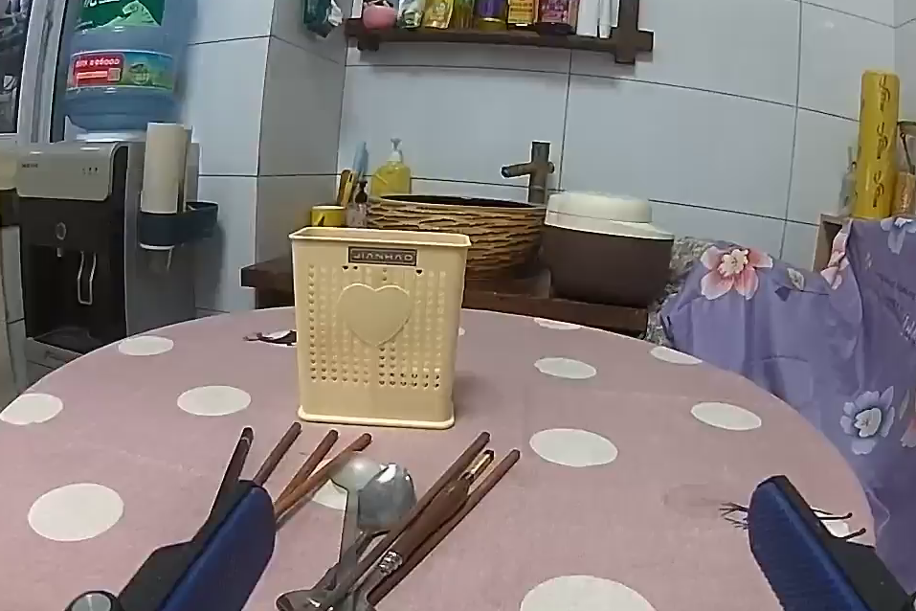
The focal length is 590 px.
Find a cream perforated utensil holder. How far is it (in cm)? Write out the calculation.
Location: (378, 299)
Opposite edges: (296, 324), (457, 331)
Size in the image = sqrt((457 - 296)**2 + (331 - 324)**2) = 161 px
Physical size ~ 13.1 cm
Distance from the camera = focal length * physical size / size in the image = 590 * 13.1 / 161 = 48.0 cm
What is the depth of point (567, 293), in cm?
104.6
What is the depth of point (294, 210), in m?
1.303
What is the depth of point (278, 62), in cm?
111.2
